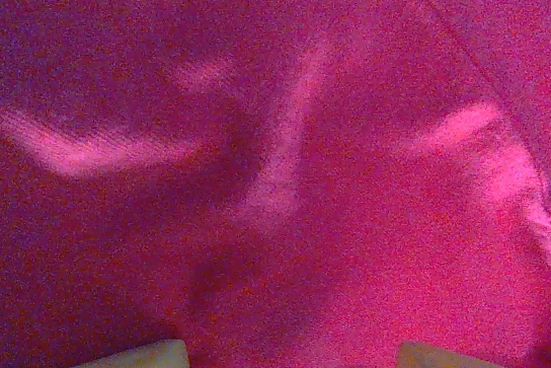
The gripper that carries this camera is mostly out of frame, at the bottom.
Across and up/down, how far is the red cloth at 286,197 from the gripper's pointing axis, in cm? left by 0.1 / up by 3.4
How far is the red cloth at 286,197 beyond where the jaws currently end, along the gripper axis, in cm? 1.8
